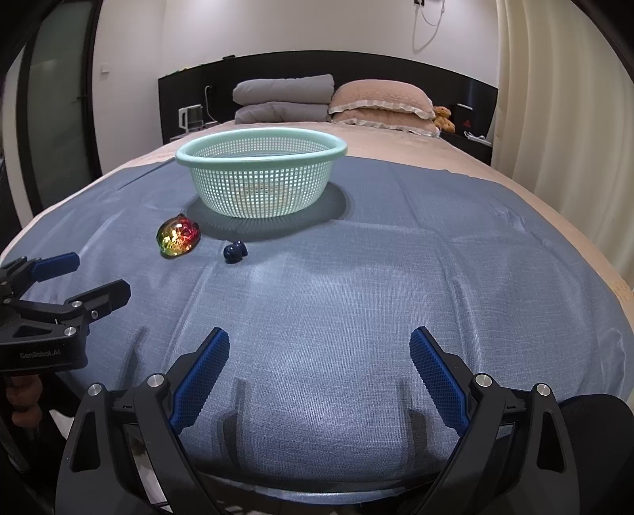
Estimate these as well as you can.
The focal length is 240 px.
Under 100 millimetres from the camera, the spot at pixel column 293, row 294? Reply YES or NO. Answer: NO.
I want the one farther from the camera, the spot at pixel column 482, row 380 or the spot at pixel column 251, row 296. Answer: The spot at pixel column 251, row 296.
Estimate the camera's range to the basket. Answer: 190 millimetres.
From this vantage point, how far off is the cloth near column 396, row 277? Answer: 180 millimetres.
